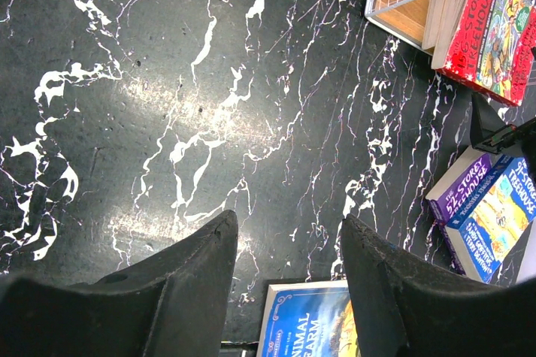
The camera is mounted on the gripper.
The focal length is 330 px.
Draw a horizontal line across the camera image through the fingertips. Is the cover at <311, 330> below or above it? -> Below.
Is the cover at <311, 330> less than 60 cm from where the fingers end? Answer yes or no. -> Yes.
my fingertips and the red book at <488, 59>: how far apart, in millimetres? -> 430 mm.
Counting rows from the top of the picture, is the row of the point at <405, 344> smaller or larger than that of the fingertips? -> Larger.
